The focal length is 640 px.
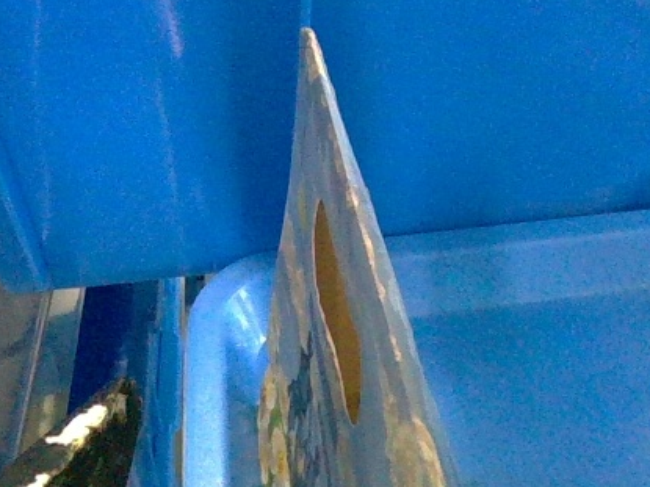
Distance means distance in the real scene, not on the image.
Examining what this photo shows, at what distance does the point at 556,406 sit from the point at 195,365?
14.2 cm

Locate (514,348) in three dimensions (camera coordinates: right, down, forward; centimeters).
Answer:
(8.1, 4.5, 26.6)

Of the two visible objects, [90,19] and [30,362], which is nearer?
[90,19]

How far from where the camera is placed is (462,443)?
0.23 m

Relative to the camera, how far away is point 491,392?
250 millimetres

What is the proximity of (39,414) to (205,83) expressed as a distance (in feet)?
0.48

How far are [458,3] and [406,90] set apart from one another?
3.3cm

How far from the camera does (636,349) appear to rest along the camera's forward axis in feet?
0.89

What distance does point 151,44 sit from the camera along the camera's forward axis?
187mm

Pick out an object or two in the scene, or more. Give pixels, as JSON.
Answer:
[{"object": "flower gift bag", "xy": [306, 381]}]

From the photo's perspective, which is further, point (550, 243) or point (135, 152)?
point (550, 243)

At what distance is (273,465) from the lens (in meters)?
0.20

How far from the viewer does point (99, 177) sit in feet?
0.71

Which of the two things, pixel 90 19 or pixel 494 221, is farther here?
pixel 494 221

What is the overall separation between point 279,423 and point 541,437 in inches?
4.12

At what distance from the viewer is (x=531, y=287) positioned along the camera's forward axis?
0.916 ft

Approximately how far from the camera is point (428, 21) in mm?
200

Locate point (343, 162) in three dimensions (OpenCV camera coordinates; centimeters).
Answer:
(0.3, -1.4, 11.3)
